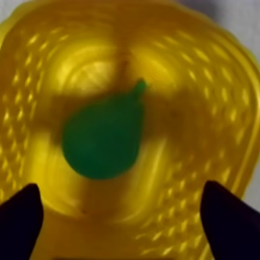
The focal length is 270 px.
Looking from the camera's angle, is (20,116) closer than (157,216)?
Yes

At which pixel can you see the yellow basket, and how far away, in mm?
(225, 104), 196 mm

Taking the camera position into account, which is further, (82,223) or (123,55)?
(82,223)

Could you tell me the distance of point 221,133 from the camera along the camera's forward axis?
202mm

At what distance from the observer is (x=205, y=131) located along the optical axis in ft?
0.722

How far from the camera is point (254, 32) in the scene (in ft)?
0.808

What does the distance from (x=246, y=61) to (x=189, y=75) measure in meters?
0.075

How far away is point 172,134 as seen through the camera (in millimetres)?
249

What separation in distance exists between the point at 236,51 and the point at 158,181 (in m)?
0.149

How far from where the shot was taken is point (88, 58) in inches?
8.74

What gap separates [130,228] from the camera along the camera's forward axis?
260 mm

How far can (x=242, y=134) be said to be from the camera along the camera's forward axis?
0.177 m

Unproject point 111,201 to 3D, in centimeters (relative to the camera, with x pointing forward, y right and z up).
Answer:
(26.2, -1.8, -7.2)

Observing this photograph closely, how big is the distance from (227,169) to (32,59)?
16.0cm

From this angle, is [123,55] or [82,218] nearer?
[123,55]

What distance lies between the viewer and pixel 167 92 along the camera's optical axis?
0.796 ft

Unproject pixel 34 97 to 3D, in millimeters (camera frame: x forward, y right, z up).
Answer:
(202, -75, 25)
